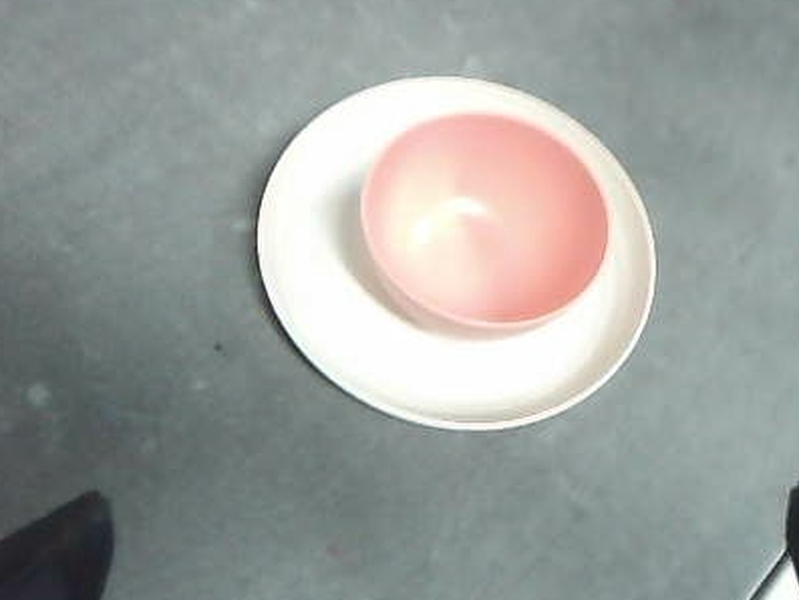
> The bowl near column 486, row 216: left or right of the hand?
right
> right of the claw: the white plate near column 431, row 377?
no
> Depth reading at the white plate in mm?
~439mm
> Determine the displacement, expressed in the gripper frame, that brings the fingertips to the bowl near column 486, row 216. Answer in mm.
right by 16mm, down by 63mm, forward by 372mm
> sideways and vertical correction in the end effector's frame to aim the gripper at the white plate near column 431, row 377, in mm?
left by 12mm, down by 121mm
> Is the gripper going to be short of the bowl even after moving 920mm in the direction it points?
no
